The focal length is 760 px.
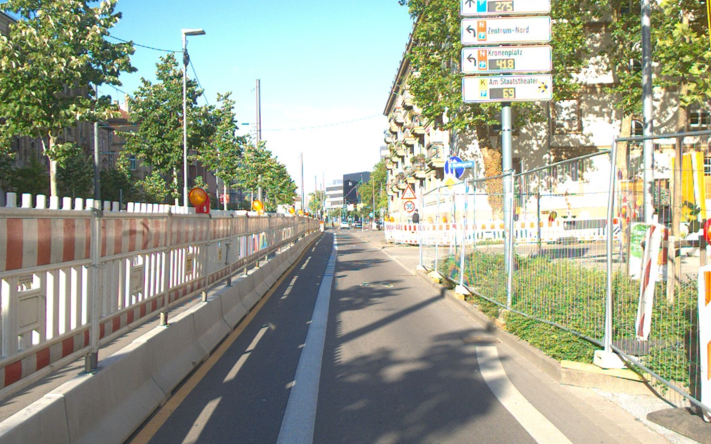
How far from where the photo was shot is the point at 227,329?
998 centimetres

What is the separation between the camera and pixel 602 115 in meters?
41.2

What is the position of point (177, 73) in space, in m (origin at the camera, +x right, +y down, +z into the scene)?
(-5.16, -4.12, 22.12)

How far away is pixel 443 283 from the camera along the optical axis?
17069 mm

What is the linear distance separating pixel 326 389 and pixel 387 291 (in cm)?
961

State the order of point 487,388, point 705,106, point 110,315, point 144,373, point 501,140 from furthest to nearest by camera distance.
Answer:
point 705,106, point 501,140, point 487,388, point 144,373, point 110,315

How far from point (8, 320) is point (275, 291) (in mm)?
12484

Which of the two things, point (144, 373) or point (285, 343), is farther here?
point (285, 343)

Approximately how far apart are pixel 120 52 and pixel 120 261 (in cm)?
773

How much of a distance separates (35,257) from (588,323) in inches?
226

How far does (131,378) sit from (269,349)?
3.53 meters

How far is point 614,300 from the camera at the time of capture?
8.39m

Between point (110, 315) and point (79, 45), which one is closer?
point (110, 315)

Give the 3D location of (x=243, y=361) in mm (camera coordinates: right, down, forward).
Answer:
(-1231, 1459, 8412)

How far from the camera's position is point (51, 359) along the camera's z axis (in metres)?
4.28

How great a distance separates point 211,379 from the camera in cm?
734

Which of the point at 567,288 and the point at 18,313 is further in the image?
the point at 567,288

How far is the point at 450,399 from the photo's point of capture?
670cm

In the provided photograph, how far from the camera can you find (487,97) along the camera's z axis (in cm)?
1550

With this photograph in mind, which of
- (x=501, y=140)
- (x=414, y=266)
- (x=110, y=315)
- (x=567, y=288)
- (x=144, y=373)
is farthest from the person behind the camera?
(x=501, y=140)

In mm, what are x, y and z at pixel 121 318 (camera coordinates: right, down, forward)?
(-1768, 699, 5771)

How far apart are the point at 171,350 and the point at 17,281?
3431 millimetres

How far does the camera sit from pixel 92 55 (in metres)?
12.3
